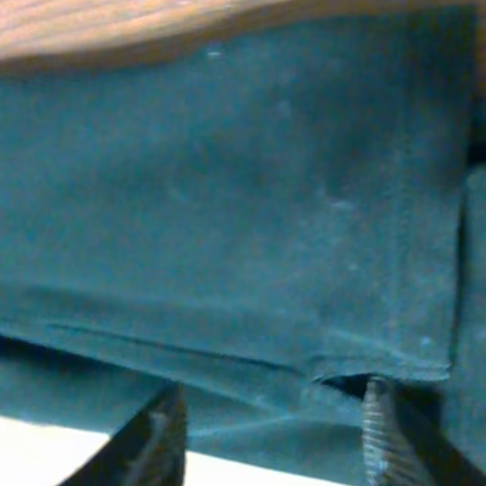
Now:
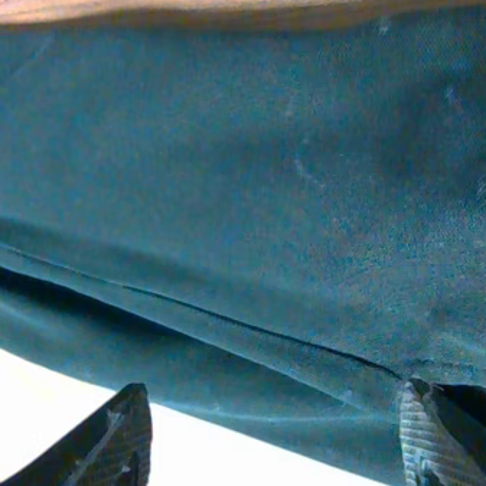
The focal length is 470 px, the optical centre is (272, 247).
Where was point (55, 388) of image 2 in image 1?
[10, 432]
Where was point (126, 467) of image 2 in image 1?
on the gripper
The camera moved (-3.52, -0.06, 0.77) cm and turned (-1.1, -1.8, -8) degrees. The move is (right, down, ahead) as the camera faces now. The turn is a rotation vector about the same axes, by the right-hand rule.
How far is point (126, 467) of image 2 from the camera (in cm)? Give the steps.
Same point in image 1: it moves with the camera, so can't triangulate
Estimated depth ≈ 8.1 cm
